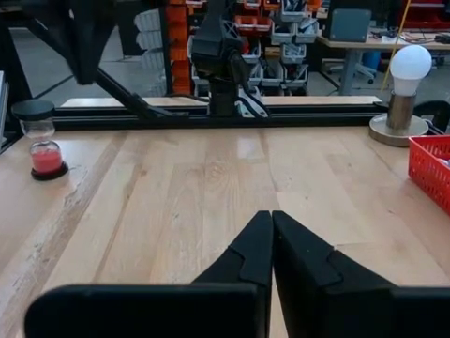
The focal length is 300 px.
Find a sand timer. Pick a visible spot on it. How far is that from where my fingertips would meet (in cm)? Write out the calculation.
Where the fingertips would meet: at (269, 222), depth ≈ 10.9 cm
Sand timer: at (31, 111), depth ≈ 36.5 cm
Ahead = object depth - fingertip depth = 36.5 - 10.9 = 25.6 cm
Right of the fingertips ≈ -26.4 cm
Down from the fingertips ≈ -9.0 cm
Distance = sqrt(ahead^2 + right^2 + down^2) = sqrt(25.6^2 + (-26.4)^2 + (-9.0)^2) = 37.9 cm
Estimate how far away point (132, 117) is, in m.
0.562
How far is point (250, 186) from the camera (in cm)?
41.2
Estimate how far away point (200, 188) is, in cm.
40.6
